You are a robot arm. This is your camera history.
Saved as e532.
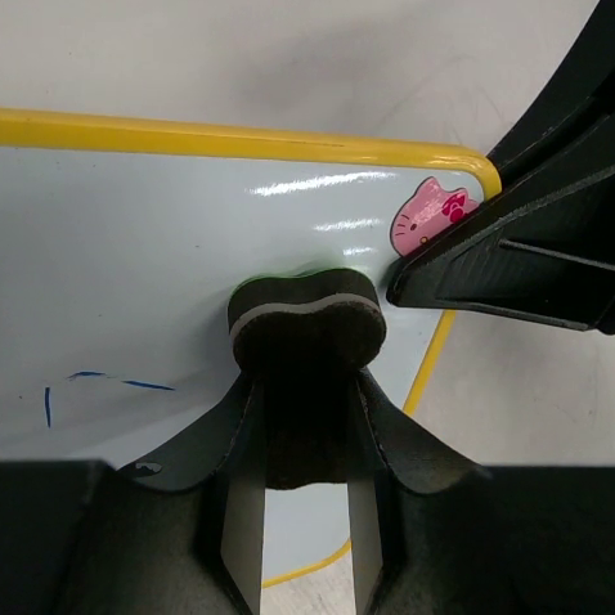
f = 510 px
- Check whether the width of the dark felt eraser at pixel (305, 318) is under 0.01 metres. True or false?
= False
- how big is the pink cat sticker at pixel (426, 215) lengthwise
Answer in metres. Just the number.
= 0.023
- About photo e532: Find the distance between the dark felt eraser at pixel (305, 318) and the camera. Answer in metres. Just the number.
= 0.119
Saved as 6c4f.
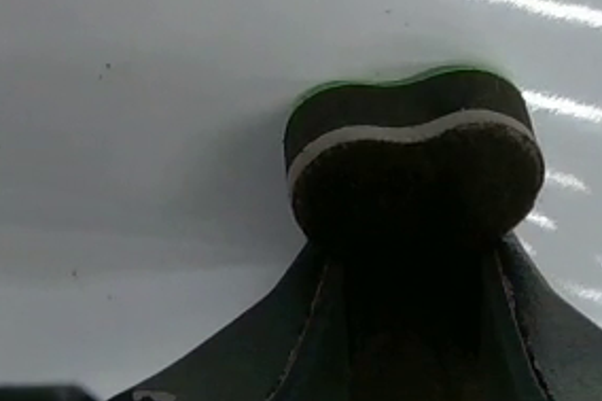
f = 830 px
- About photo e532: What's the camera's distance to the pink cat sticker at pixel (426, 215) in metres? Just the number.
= 0.138
